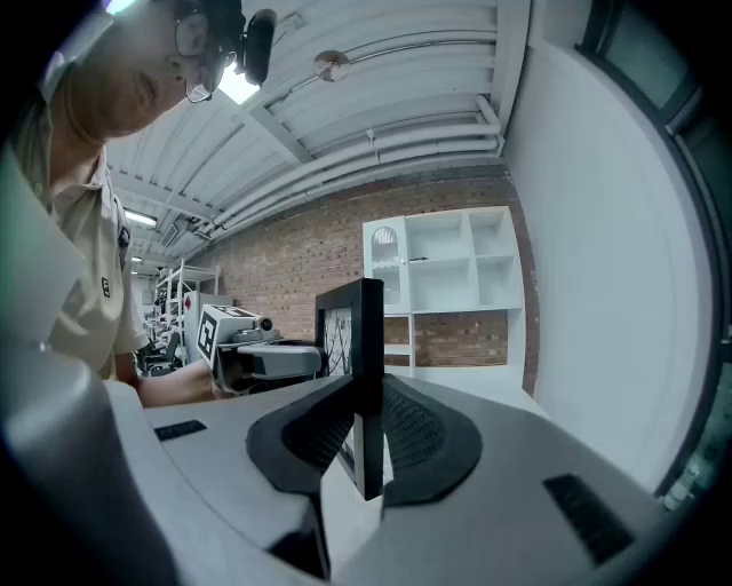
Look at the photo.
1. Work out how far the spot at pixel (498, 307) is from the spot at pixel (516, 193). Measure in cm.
They're about 114.8 cm apart.
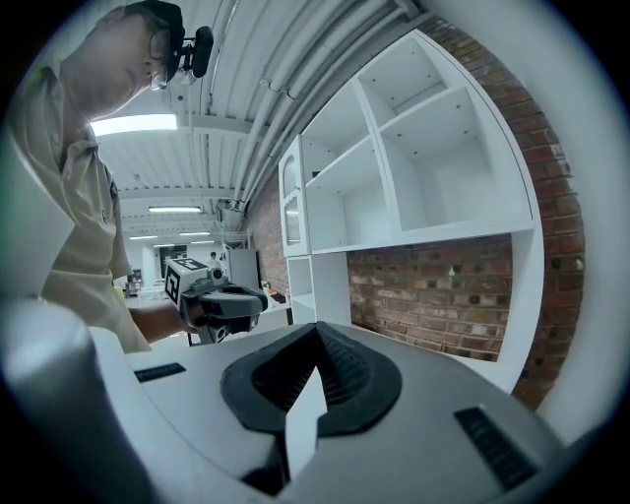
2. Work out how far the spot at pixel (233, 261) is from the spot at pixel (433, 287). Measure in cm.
They're about 283.4 cm apart.
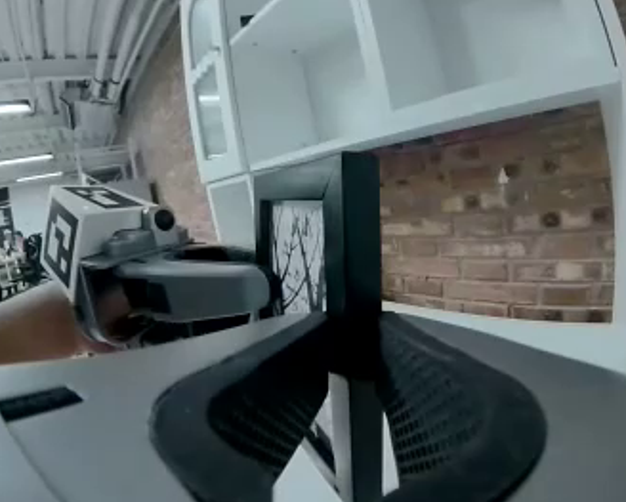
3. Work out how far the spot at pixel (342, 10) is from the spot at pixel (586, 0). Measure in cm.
They're about 50.7 cm apart.
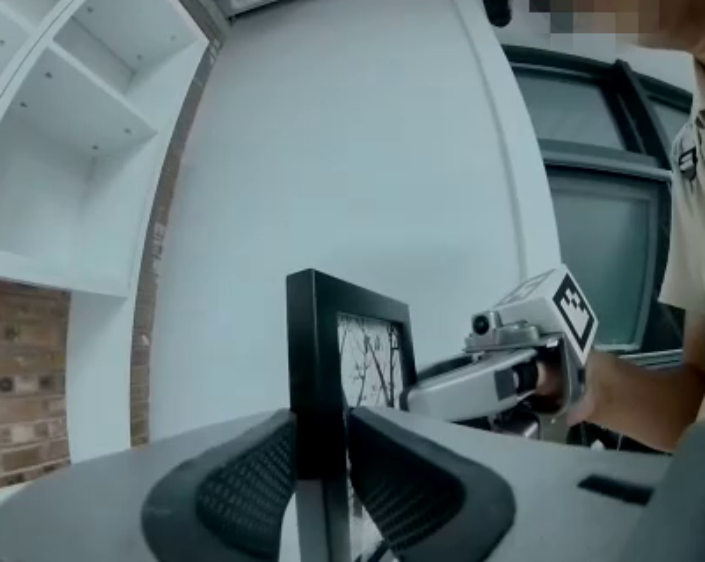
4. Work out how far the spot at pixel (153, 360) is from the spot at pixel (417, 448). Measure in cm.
They're about 94.8 cm apart.
